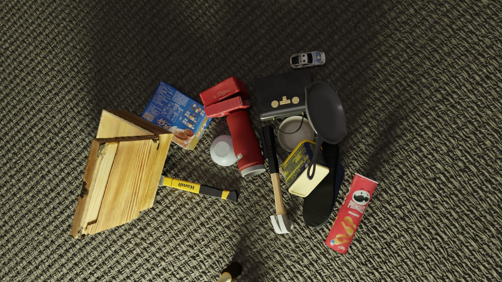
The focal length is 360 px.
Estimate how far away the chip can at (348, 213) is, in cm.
105.9
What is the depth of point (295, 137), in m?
1.093
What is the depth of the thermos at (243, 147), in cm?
114.3
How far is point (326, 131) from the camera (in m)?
1.016
